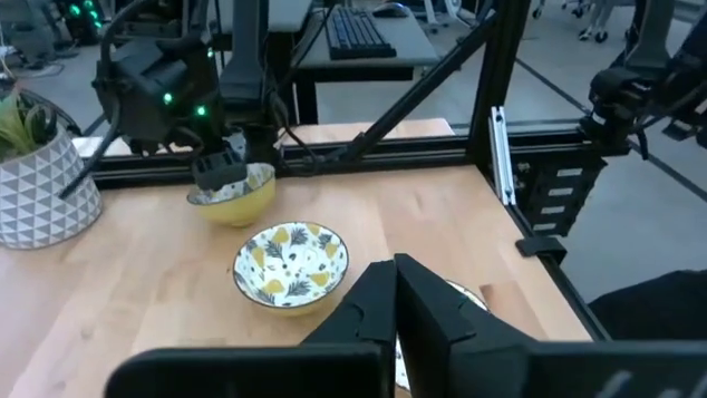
Input: How much farther off is point x=567, y=39 than point x=396, y=136 in mm?
Output: 3476
Input: How far is it from point x=41, y=265 over to point x=396, y=136 in mm?
Output: 568
Input: please estimate depth for the green plant @ x=11, y=129
Report lengths in mm.
Output: 418
Input: Please tell me the depth of point x=161, y=188 as seen from the camera. Report lengths in mm.
Output: 574
